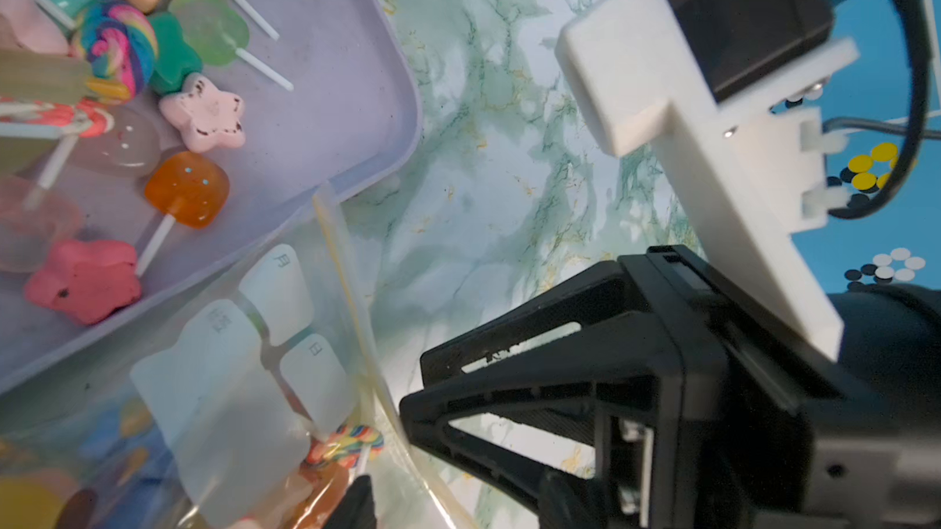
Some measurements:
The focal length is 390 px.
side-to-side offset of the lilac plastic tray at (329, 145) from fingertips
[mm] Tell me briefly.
Taken left-right from the claw, the lilac plastic tray at (329, 145) is located 52 millimetres left.

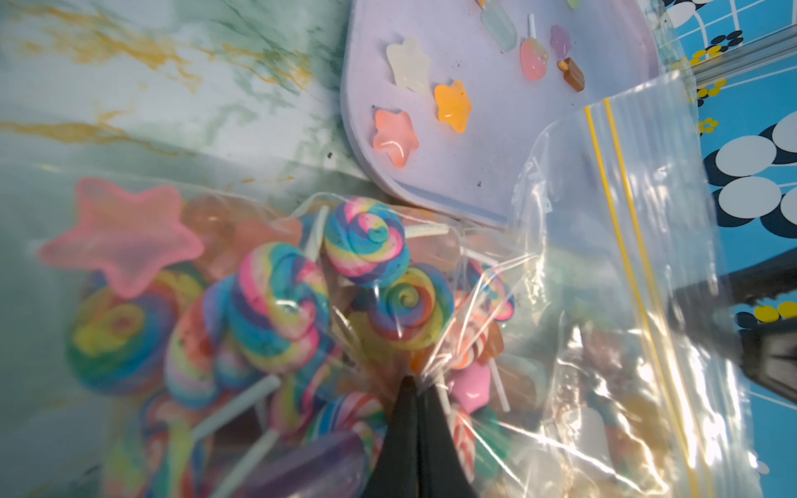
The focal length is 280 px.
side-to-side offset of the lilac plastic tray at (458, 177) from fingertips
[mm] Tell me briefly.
Taken left-right from the claw, the lilac plastic tray at (458, 177) is located 22 millimetres right.

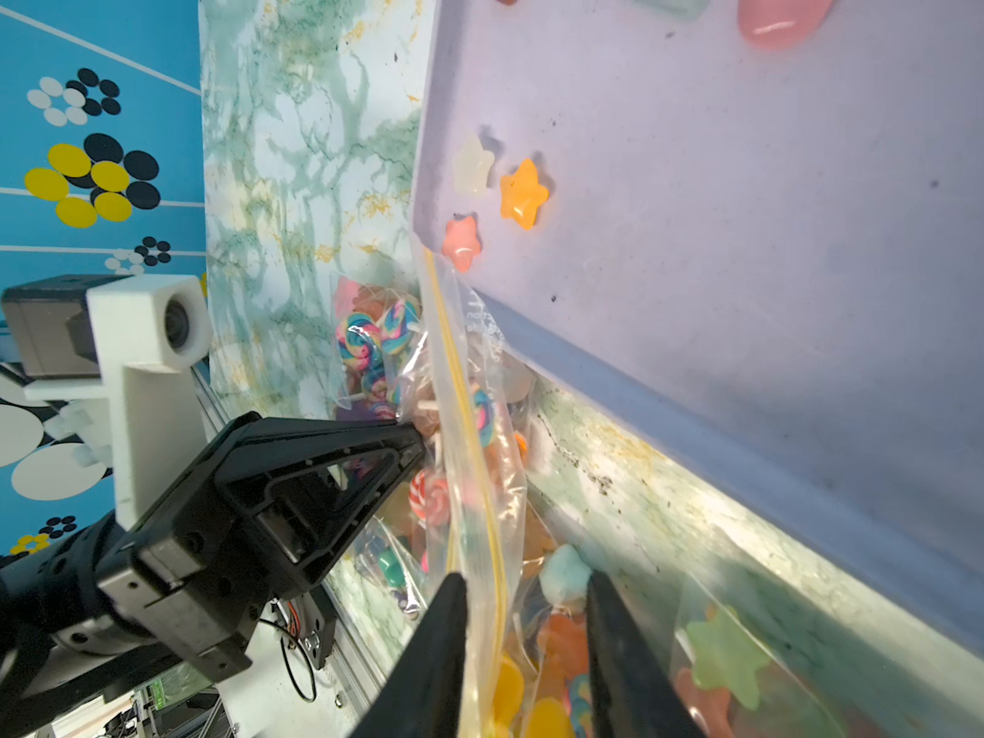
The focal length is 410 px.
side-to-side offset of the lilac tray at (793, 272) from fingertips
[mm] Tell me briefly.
Taken left-right from the claw, the lilac tray at (793, 272) is located 70 millimetres right.

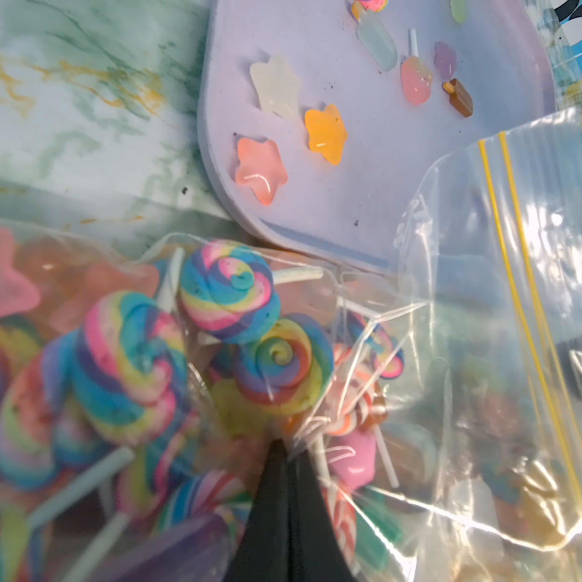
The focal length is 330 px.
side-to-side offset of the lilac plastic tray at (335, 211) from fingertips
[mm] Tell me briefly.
Taken left-right from the claw, the lilac plastic tray at (335, 211) is located 23 millimetres right.

